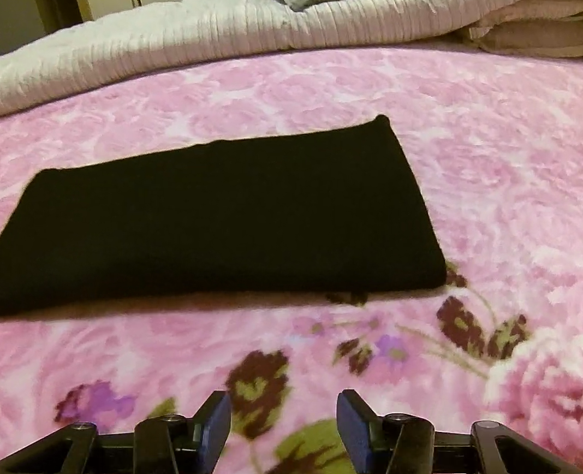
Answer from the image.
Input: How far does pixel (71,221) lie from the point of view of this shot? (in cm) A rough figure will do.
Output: Somewhere near 37 cm.
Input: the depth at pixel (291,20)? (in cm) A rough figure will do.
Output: 78 cm from the camera.
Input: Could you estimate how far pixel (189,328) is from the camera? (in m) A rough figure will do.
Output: Around 0.29 m.
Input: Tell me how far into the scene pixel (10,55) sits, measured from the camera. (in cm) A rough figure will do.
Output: About 97 cm.
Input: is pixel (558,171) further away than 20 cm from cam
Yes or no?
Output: yes
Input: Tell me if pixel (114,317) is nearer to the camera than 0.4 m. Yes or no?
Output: yes
